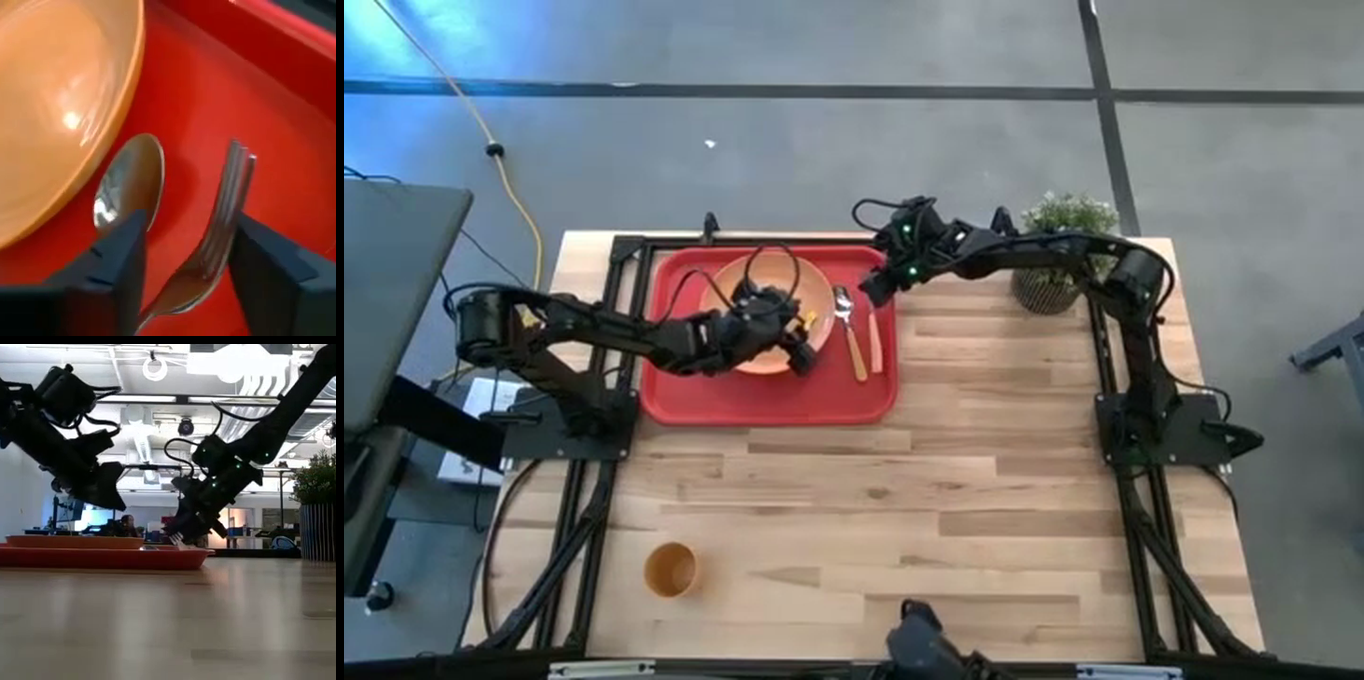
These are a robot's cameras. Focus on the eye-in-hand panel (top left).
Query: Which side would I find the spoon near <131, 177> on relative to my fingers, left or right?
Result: I'd say left.
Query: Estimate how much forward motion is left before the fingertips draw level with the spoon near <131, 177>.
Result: 4.4 cm ahead.
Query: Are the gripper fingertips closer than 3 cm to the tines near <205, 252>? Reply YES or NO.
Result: YES.
